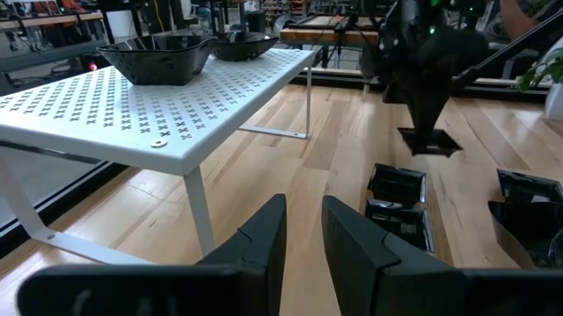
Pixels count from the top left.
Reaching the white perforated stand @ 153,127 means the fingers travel 9.8 centimeters to the left, 1.1 centimeters up and 9.0 centimeters forward.
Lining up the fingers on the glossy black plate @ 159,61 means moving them 12.6 centimeters to the left and 5.3 centimeters up.
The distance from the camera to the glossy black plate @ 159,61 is 26.4 centimeters.
